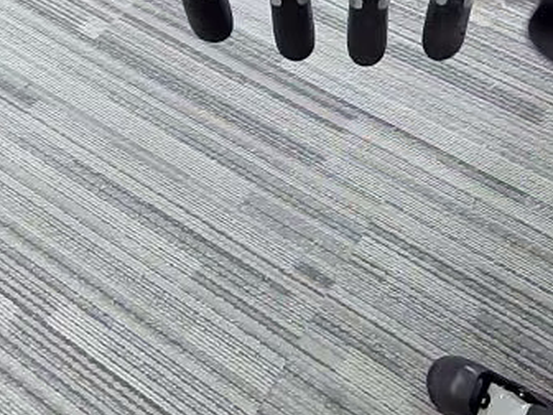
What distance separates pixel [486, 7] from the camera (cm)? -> 69.9
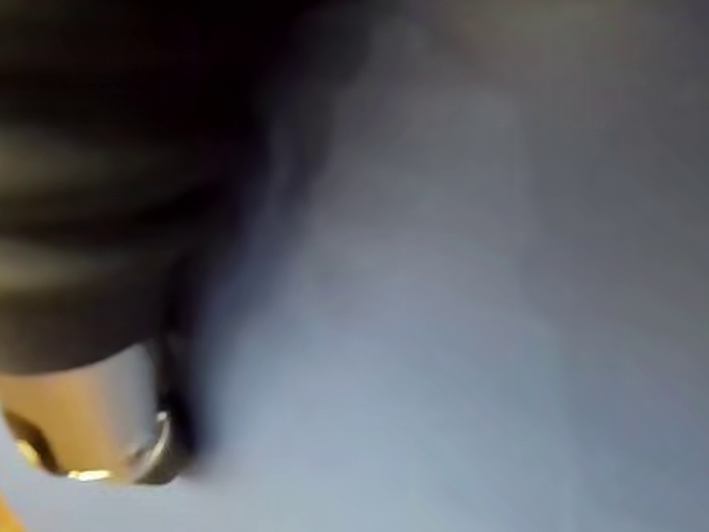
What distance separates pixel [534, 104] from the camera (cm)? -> 5.8
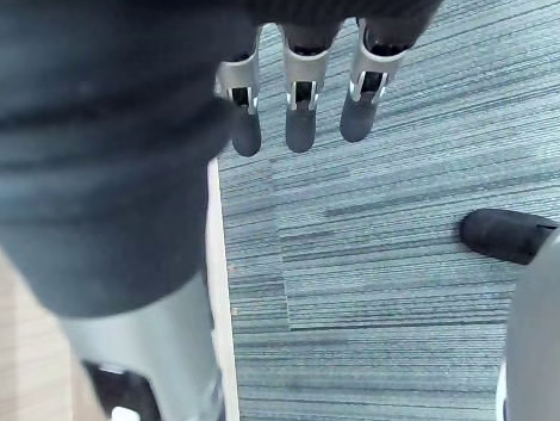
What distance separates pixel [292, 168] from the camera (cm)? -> 65.7
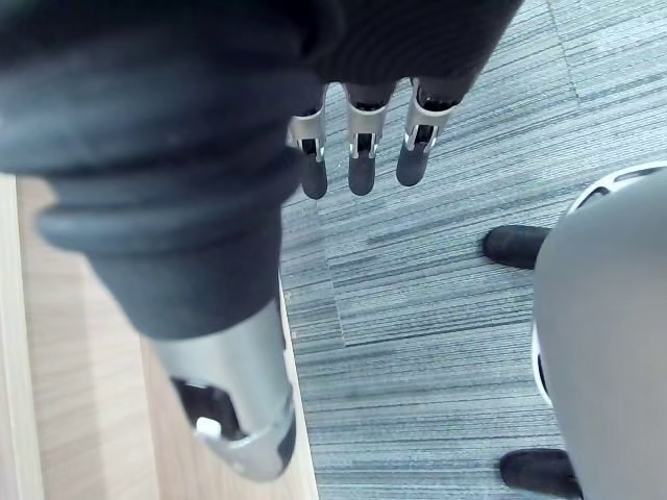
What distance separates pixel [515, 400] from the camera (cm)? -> 51.1
